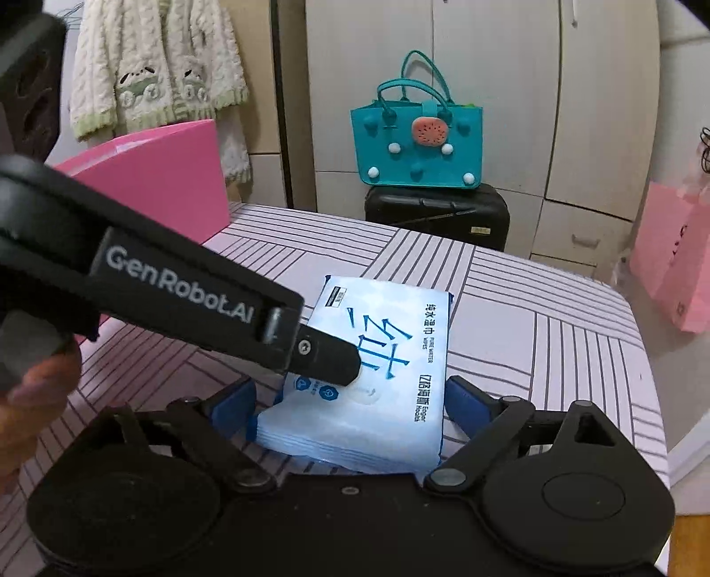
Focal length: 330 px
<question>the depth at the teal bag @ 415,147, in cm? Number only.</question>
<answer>68.8</answer>
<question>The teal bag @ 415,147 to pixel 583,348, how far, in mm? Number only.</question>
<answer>648</answer>
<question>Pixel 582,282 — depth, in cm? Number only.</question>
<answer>23.5</answer>
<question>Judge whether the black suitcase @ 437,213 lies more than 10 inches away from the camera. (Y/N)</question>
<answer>Y</answer>
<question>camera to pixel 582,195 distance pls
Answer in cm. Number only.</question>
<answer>76.3</answer>
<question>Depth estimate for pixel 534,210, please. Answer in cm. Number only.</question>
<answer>85.1</answer>
